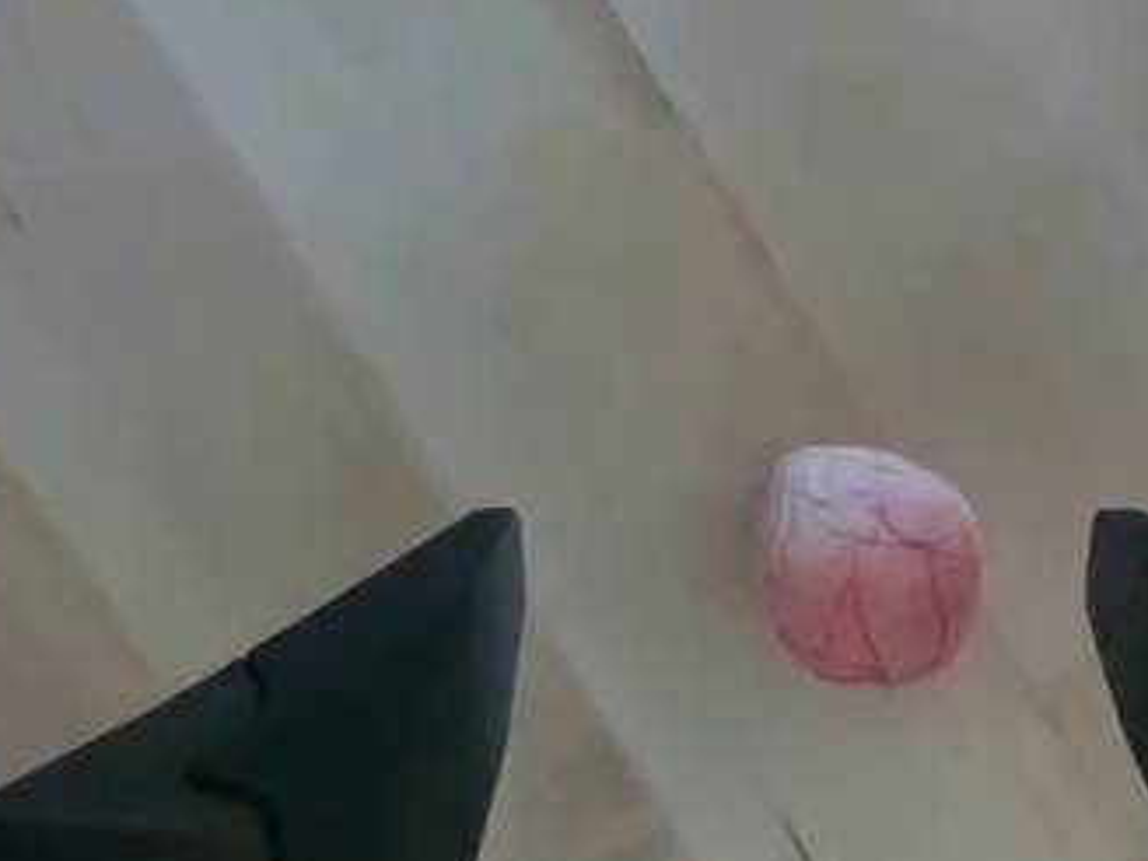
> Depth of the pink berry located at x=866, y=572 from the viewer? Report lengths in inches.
roughly 4.4 in
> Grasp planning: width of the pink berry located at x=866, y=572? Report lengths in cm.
roughly 2.3 cm
